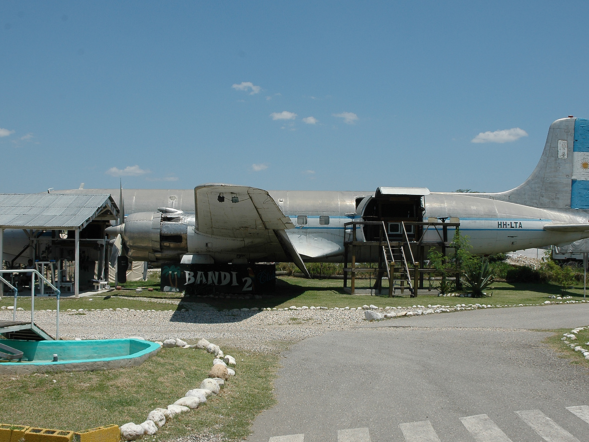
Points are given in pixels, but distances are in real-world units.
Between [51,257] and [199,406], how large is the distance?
1832 centimetres

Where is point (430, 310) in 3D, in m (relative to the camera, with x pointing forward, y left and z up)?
(15.51, -4.13, -2.71)

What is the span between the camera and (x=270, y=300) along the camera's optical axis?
18.5 metres

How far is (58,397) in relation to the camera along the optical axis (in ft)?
20.4

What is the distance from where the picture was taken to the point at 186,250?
18910mm

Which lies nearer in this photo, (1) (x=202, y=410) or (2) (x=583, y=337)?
(1) (x=202, y=410)

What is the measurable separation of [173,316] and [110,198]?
9.62m

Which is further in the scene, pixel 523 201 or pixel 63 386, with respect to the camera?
pixel 523 201

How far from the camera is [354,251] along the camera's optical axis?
2025cm

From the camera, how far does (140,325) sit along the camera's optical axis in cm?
1330

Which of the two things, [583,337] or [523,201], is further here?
[523,201]

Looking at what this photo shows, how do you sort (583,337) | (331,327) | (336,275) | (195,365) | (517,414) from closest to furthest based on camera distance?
1. (517,414)
2. (195,365)
3. (583,337)
4. (331,327)
5. (336,275)

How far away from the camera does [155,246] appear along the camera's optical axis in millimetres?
19143

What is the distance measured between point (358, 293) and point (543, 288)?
401 inches

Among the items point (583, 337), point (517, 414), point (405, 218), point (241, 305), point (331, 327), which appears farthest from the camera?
point (405, 218)

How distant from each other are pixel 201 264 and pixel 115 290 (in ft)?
14.7

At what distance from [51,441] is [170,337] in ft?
21.0

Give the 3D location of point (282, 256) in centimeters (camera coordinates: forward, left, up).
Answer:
(2063, 46, -144)

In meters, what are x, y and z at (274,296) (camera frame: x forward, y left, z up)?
(19.75, 0.75, -2.90)

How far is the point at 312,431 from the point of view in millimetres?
5452

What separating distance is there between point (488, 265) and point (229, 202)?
11066 millimetres

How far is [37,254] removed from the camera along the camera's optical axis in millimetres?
22499

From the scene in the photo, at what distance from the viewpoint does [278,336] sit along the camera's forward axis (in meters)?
11.5
